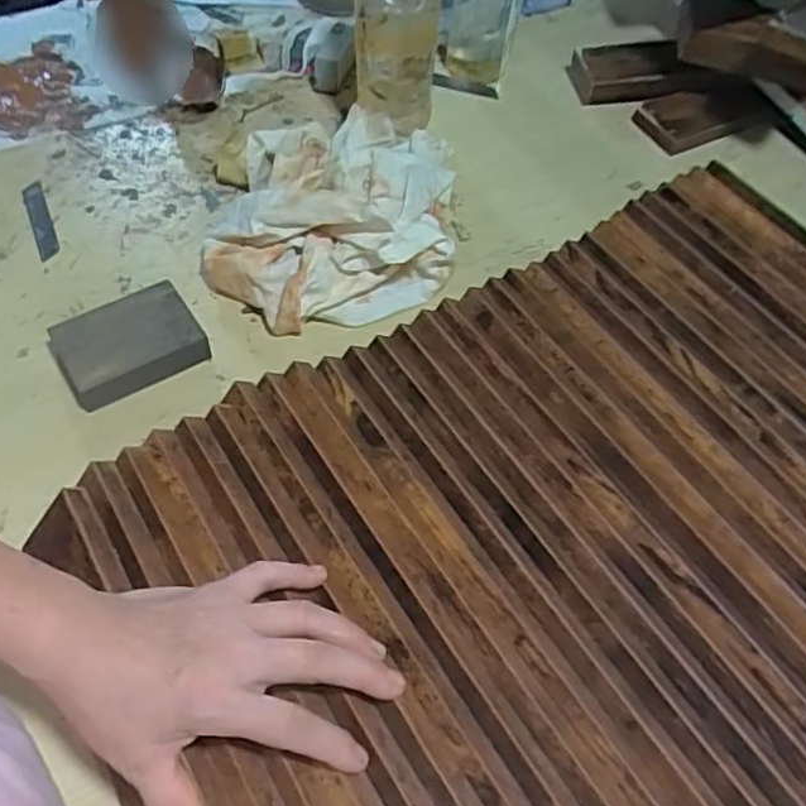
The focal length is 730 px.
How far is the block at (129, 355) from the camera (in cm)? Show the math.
Edge pixels: (60, 373), (193, 315)
Real size: about 10.7 cm
Size in pixels = sqrt((193 - 60)^2 + (373 - 315)^2) = 145 px
Distance from the camera = focal length * real size / size in pixels = 730 * 10.7 / 145 = 53.9 cm
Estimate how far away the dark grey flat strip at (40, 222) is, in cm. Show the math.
Edge pixels: (29, 185), (52, 258)
Real size: about 6.6 cm
Size in pixels = sqrt((52 - 29)^2 + (258 - 185)^2) = 77 px
Distance from the camera = focal length * real size / size in pixels = 730 * 6.6 / 77 = 62.6 cm
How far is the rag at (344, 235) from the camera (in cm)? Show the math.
Edge pixels: (203, 243), (457, 243)
Real size: about 20.8 cm
Size in pixels = 457 - 203 = 254 px
Distance from the camera = focal length * real size / size in pixels = 730 * 20.8 / 254 = 59.8 cm
